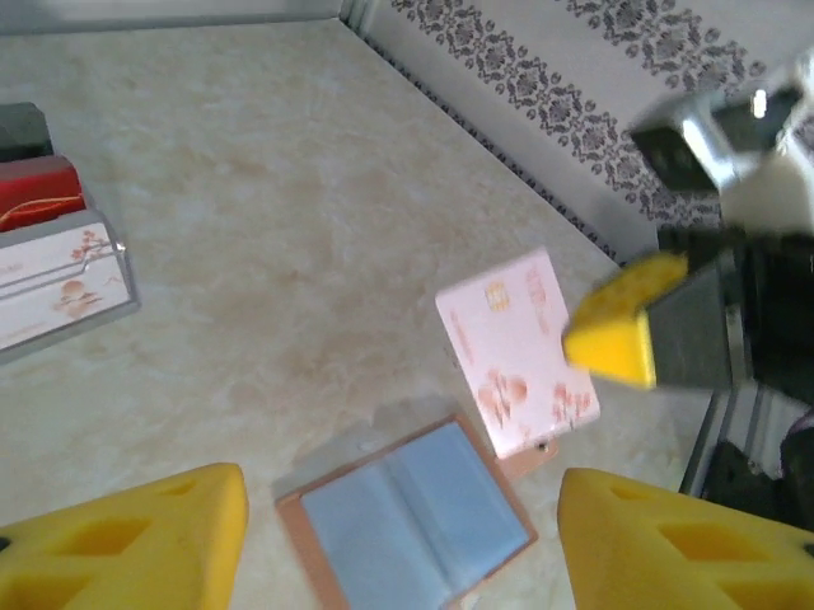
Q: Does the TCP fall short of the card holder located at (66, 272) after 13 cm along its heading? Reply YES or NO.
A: YES
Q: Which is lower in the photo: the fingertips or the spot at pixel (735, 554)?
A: The spot at pixel (735, 554)
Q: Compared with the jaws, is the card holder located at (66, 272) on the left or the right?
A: Left
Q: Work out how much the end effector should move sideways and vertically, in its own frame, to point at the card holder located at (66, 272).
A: Left: 20.3 cm and down: 4.0 cm
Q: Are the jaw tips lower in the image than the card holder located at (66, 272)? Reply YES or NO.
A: YES
